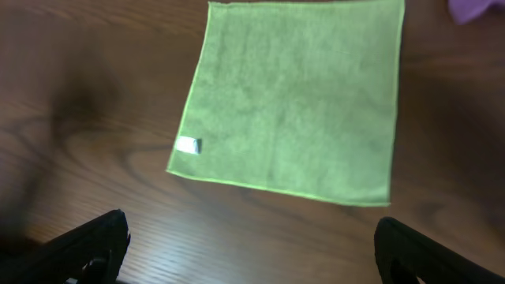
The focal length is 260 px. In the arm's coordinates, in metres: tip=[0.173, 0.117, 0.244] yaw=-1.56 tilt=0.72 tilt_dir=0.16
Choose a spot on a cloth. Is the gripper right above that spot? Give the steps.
Cloth: pixel (289, 114)
Spot straight below the gripper: (275, 220)
Error right in the image ~ 0.025 m
Error up in the image ~ 0.147 m
Image right, in the arm's axes = (cos(yaw), sin(yaw)) = (cos(-1.56), sin(-1.56)) = (0.011, -1.000)
Image up, in the arm's axes = (-sin(yaw), cos(yaw)) = (1.000, 0.011)
Move = error right * image right + error up * image up = 0.025 * (0.011, -1.000) + 0.147 * (1.000, 0.011) = (0.147, -0.023) m
Target = tip + move = (0.173, 0.117) + (0.147, -0.023) = (0.320, 0.094) m
Length of the move = sqrt(0.147**2 + (-0.023)**2) = 0.149 m
Lined up (within 0.02 m)? 0.149 >= 0.02, so no
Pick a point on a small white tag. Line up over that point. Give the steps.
Small white tag: pixel (186, 144)
Spot straight below the gripper: (275, 220)
Error right in the image ~ -0.128 m
Error up in the image ~ 0.105 m
Image right, in the arm's axes = (cos(yaw), sin(yaw)) = (cos(-1.56), sin(-1.56)) = (0.011, -1.000)
Image up, in the arm's axes = (-sin(yaw), cos(yaw)) = (1.000, 0.011)
Move = error right * image right + error up * image up = -0.128 * (0.011, -1.000) + 0.105 * (1.000, 0.011) = (0.104, 0.129) m
Target = tip + move = (0.173, 0.117) + (0.104, 0.129) = (0.277, 0.246) m
Length of the move = sqrt(0.104**2 + 0.129**2) = 0.166 m
Lined up before moving (within 0.02 m)? 0.166 >= 0.02, so no
